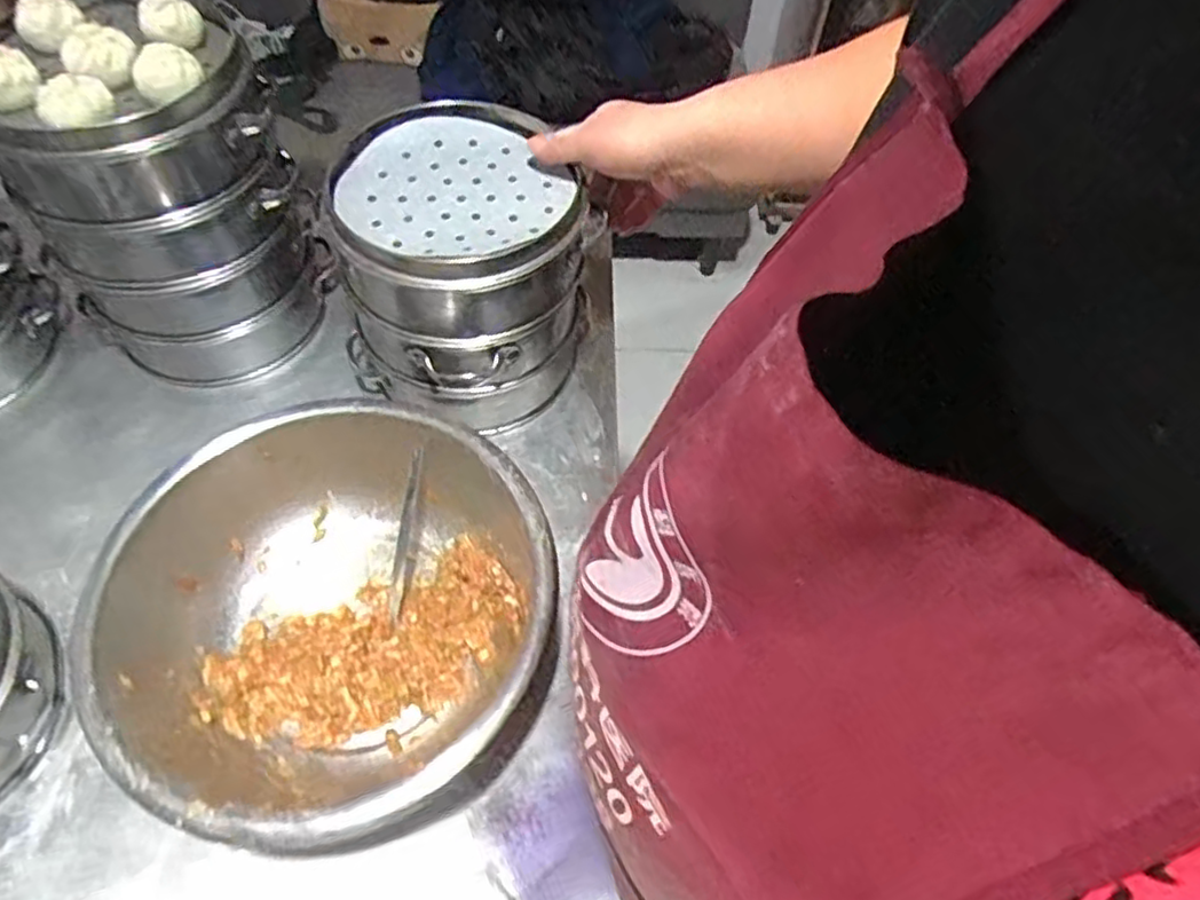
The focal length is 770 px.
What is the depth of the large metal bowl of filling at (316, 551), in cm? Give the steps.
Edges: (71, 634), (557, 634)
Physical span ≈ 33.9 cm
Span in the image = 557 - 71 = 486 px
Distance from the camera = focal length × physical span / span in the image = 770 × 33.9 / 486 = 53.7 cm
